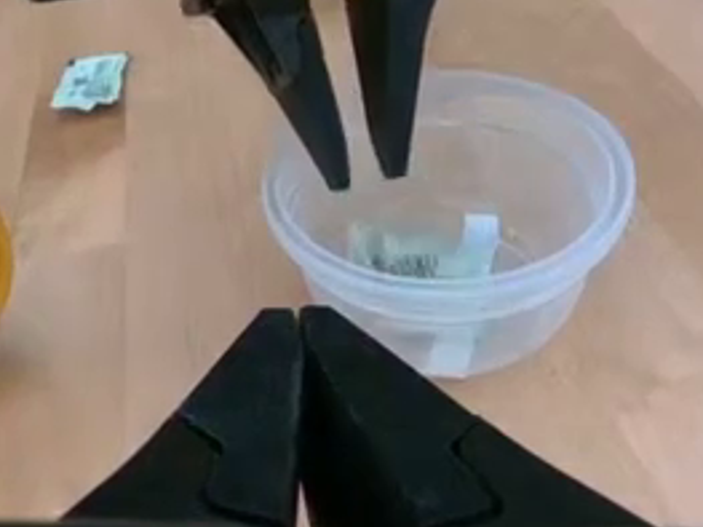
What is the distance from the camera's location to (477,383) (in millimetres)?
277

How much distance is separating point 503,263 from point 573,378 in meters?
0.05

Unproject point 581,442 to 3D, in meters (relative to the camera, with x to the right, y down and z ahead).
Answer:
(0.062, 0.049, 0.261)

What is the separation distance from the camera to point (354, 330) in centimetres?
10.0

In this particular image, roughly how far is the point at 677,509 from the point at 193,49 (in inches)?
12.32

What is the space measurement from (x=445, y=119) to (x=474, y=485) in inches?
9.94

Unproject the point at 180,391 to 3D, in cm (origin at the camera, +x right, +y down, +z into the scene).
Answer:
(-5.6, 4.1, 27.8)

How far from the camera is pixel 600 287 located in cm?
30.5

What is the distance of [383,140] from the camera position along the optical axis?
0.27m

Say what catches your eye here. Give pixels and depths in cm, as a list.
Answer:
- table (177, 298): 31.0 cm

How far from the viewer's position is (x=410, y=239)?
312 mm

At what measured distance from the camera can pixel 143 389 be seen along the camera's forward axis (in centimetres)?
27.9

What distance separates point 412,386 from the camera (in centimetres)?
8.4

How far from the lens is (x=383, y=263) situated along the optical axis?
30.1 centimetres

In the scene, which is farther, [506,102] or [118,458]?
[506,102]

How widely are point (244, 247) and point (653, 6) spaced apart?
0.811 ft

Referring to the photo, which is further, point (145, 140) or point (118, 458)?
point (145, 140)

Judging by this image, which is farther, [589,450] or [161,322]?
[161,322]
